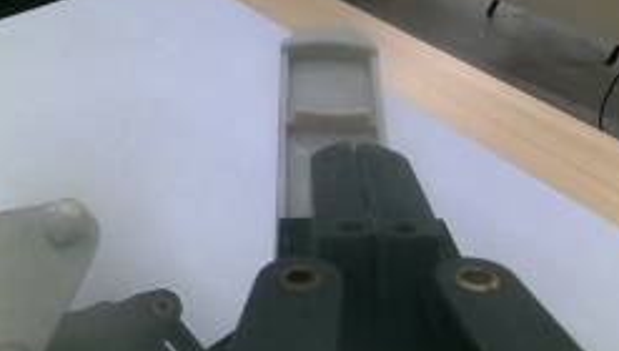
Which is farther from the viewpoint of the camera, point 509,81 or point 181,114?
point 509,81

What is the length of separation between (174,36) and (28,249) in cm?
33.9

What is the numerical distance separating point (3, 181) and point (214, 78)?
0.447ft

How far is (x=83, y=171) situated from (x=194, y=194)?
0.061m

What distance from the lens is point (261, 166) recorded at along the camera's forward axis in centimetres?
29.4

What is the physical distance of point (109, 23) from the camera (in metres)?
0.391

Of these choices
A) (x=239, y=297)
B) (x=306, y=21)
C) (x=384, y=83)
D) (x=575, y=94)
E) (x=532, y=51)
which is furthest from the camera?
(x=532, y=51)

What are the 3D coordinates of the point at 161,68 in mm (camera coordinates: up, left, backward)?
(70, 97, -354)

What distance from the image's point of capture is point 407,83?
1.290ft

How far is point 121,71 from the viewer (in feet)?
1.144

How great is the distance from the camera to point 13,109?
0.317 m

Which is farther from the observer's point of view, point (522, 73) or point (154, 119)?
point (522, 73)

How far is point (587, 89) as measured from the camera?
5.215ft

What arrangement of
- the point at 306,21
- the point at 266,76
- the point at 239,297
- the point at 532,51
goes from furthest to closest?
the point at 532,51 > the point at 306,21 > the point at 266,76 > the point at 239,297

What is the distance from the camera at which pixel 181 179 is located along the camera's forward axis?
28.4 centimetres

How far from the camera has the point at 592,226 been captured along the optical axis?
0.908ft

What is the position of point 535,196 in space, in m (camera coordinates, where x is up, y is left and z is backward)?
(-0.011, -0.119, -0.290)

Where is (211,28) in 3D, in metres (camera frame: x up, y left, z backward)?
(0.107, 0.071, -0.393)

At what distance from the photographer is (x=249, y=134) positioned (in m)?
0.313

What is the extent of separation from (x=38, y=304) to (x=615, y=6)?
144.1cm

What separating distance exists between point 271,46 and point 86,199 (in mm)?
174

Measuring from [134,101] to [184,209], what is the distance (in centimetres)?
9.6

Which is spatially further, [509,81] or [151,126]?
[509,81]
